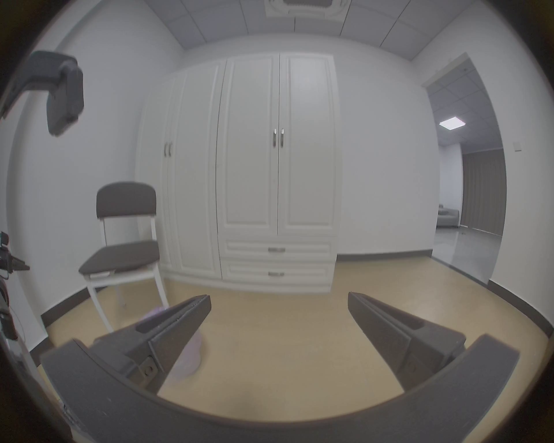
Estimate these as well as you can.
Q: camera to the point at x=280, y=227 distance pls
A: Approximately 93.8 centimetres
Q: Tell me the distance between the camera and the point at x=197, y=178.
A: Approximately 90.7 centimetres
Q: What's the distance to the point at x=288, y=232 from the camera position?
A: Approximately 93.6 centimetres
Q: What's the distance from my viewpoint to the point at x=357, y=124?
A: Approximately 127.4 centimetres
